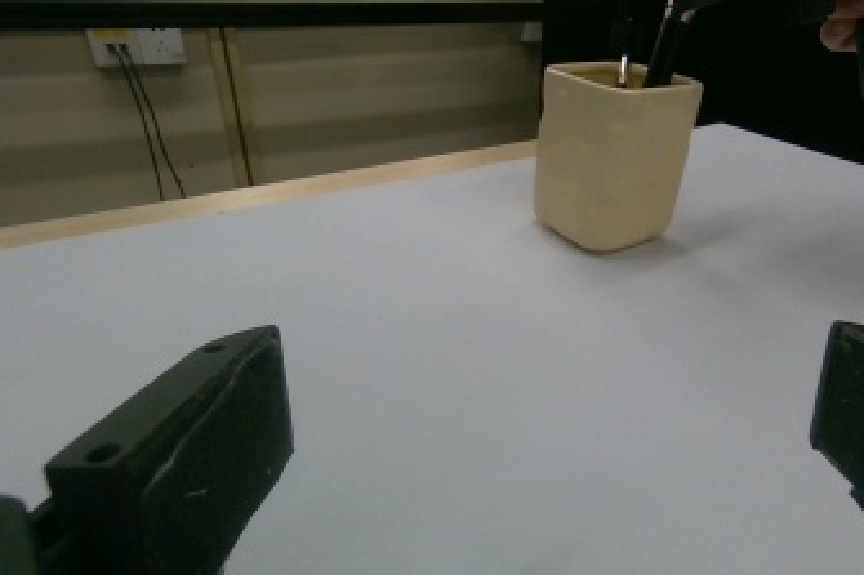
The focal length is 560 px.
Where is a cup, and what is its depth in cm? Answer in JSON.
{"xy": [617, 155], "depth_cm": 33.8}
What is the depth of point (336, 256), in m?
0.361
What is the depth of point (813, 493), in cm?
22.0
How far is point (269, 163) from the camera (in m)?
1.490
